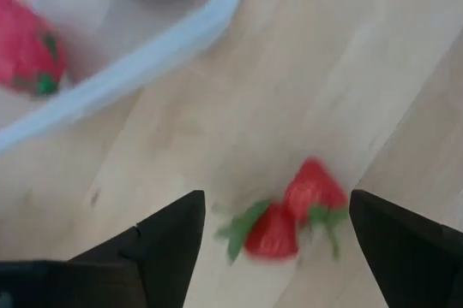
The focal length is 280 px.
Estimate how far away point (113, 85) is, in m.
0.128
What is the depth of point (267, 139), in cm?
16.3
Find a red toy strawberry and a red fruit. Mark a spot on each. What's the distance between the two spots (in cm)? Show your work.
Red toy strawberry: at (261, 230), depth ~ 13.8 cm
Red fruit: at (314, 189), depth ~ 13.3 cm
Difference across the image ~ 3.3 cm
Depth difference = 13.8 - 13.3 = 0.5 cm
Total distance = sqrt(difference across the image**2 + depth difference**2) = sqrt(3.3**2 + 0.5**2) = 3.3 cm
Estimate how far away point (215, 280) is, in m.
0.170
